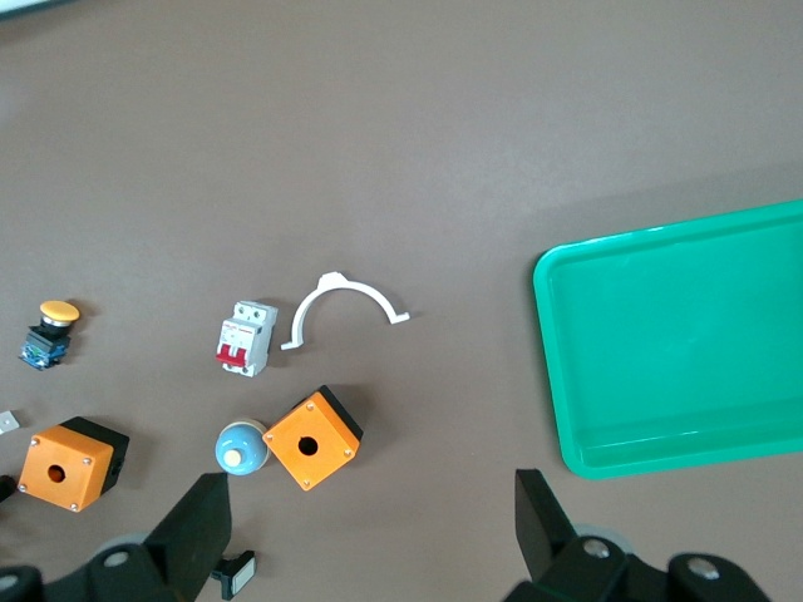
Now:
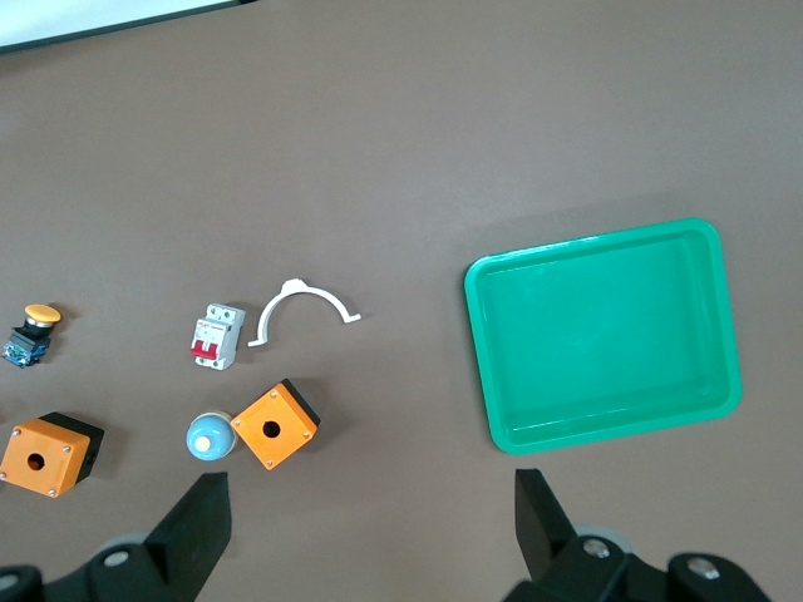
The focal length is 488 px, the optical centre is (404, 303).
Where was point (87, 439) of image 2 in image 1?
[110, 449]
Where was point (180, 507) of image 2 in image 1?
on the gripper
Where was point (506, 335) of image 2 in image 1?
[581, 338]
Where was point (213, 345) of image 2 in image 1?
[242, 350]
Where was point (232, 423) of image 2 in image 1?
[264, 437]
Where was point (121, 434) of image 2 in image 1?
[147, 442]
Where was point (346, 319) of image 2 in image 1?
[393, 318]
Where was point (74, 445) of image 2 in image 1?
[95, 457]
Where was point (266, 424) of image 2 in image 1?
[302, 440]
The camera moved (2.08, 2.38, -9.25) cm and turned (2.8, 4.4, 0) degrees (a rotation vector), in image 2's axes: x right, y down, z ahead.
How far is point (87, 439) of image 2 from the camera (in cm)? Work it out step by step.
Match in image 1: (110, 449)
Lens distortion: small
Without the rotation = (110, 449) rotated by (-2.8, -4.4, 0) degrees = (51, 484)
Shift in y = 484 − 439 = 45 px
Pixels from centre = 484 − 303 = 181 px
Depth = (focal length × move down − pixels from centre × move ahead) / shift = (488 × 2.38 − 181 × (-9.25)) / 45 = (1161.44 − (-1674.25)) / 45 = 2835.69 / 45 = 63.0 cm
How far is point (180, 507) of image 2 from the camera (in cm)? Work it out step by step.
Match in image 1: it moves with the camera, so can't triangulate
Depth by eye ≈ 12.7 cm
